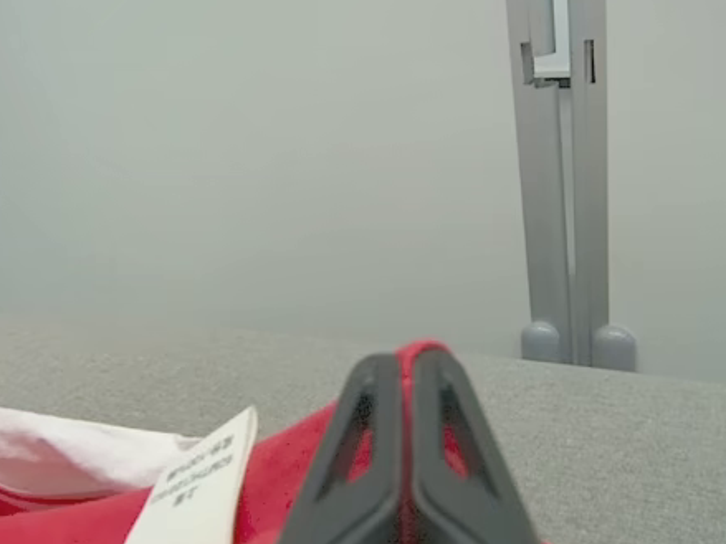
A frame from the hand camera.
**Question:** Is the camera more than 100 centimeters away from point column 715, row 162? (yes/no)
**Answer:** no

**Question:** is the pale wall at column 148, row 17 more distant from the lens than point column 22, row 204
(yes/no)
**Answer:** no

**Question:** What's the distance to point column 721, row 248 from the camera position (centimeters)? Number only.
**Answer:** 68.4

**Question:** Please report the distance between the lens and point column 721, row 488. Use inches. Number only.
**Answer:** 13.3

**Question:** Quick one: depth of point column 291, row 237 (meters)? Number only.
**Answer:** 0.891

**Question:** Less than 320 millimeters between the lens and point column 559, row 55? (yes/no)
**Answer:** no

